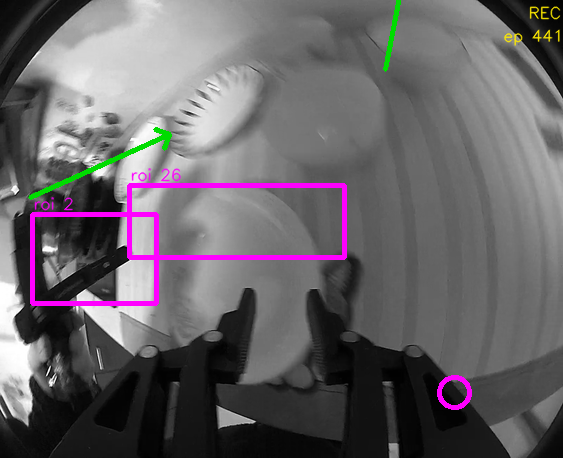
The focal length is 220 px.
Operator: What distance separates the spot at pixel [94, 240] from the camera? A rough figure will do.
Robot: 40 cm
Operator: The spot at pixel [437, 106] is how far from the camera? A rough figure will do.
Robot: 16 cm
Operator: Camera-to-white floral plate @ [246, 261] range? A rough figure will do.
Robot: 21 cm
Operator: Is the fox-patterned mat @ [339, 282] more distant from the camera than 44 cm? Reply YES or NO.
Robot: NO
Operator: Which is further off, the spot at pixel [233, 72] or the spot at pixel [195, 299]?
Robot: the spot at pixel [233, 72]
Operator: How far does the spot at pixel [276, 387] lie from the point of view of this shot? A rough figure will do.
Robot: 20 cm
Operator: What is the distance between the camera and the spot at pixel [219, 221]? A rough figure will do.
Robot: 22 cm
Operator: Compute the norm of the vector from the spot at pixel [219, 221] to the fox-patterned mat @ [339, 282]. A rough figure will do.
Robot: 13 cm
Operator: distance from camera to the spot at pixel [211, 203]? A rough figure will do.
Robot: 22 cm
